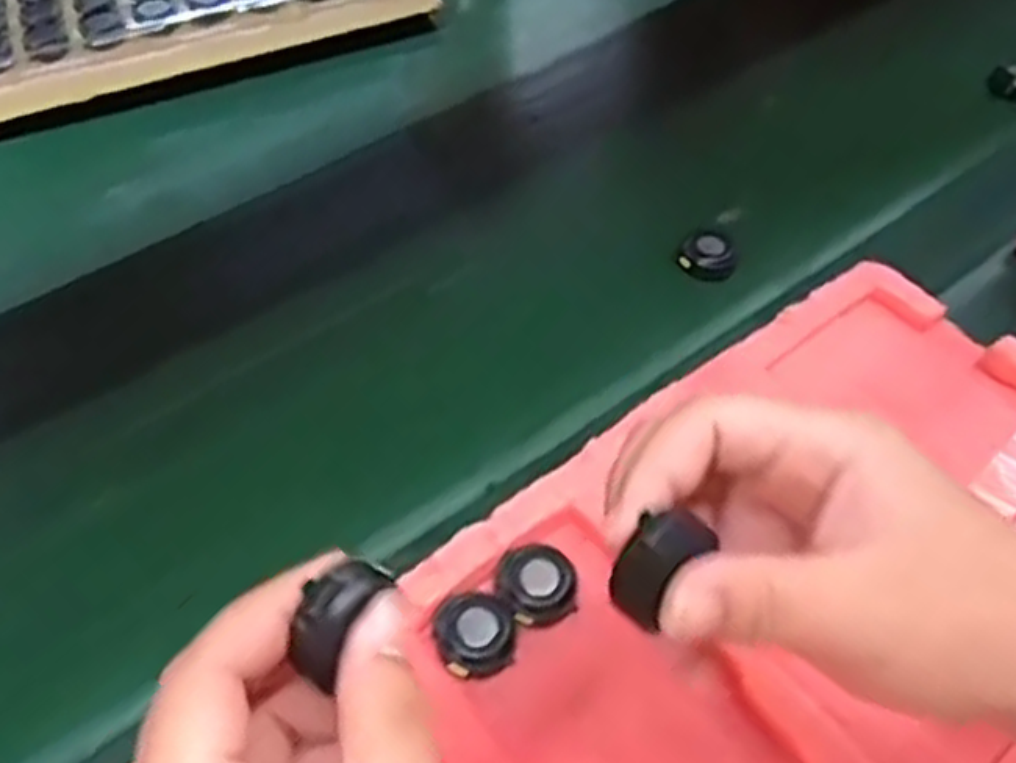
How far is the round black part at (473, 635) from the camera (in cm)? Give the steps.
Opposite edges: (473, 591), (473, 680)
Real size ~ 3.3 cm
Apparent size = 680 - 591 = 89 px
Focal length ~ 1020 px
Distance = focal length * real size / apparent size = 1020 * 3.3 / 89 = 37.8 cm
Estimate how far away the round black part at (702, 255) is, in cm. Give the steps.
Opposite edges: (675, 255), (736, 255)
Real size ~ 3.2 cm
Apparent size = 736 - 675 = 61 px
Distance = focal length * real size / apparent size = 1020 * 3.2 / 61 = 53.5 cm
